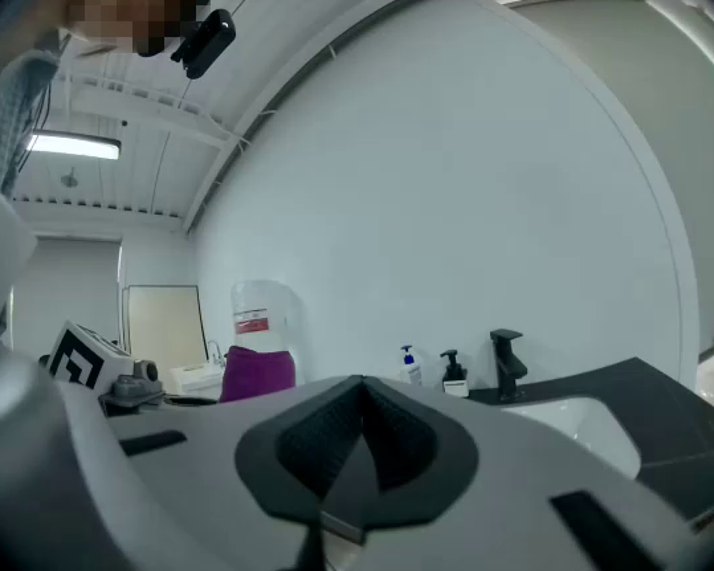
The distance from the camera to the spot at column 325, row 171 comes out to 90.1 centimetres.
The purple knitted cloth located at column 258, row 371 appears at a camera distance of 15.5 centimetres.
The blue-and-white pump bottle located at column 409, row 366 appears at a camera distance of 58.9 centimetres.
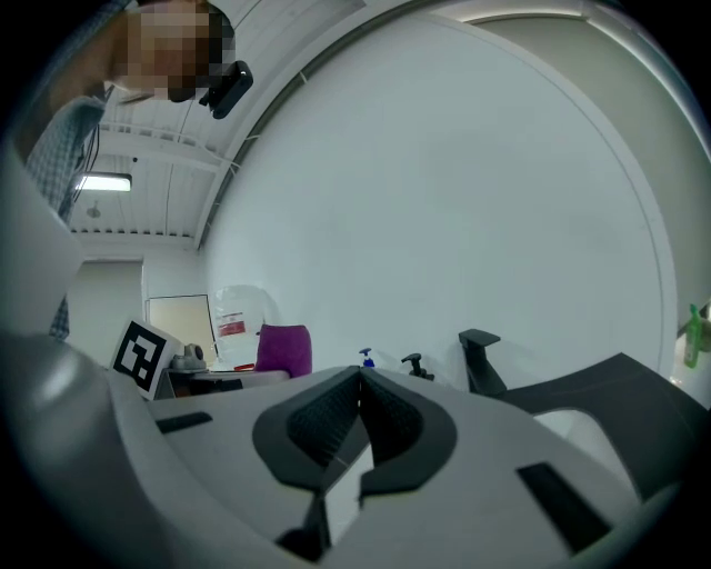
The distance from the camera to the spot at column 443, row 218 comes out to 37.9 centimetres.
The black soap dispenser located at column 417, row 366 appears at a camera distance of 39.1 centimetres.
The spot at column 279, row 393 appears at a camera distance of 6.7 centimetres.
